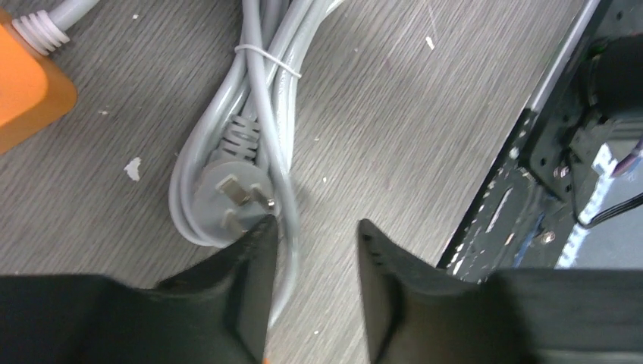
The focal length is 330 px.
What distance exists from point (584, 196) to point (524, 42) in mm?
142

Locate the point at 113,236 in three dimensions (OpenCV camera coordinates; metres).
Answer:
(-0.096, 0.024, 0.151)

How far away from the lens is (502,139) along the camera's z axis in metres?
0.242

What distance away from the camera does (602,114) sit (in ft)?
0.838

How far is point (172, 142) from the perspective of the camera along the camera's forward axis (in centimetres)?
15.6

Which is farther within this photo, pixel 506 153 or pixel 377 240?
pixel 506 153

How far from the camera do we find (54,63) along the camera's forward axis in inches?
5.32

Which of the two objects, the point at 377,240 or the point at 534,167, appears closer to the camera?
the point at 377,240

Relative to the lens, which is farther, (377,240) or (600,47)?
(600,47)

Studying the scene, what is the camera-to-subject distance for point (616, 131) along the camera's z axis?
0.299 metres

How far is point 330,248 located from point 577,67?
24.0 centimetres

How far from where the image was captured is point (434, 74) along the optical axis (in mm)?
211

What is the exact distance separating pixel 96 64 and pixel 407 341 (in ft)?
0.528

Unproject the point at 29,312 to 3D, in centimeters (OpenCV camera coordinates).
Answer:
(-2.9, 1.3, 3.2)

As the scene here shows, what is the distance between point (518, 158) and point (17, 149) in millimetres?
299

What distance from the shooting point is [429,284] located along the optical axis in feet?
0.233

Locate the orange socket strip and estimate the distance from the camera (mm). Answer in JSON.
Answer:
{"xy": [26, 91], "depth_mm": 109}

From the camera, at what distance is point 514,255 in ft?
0.843
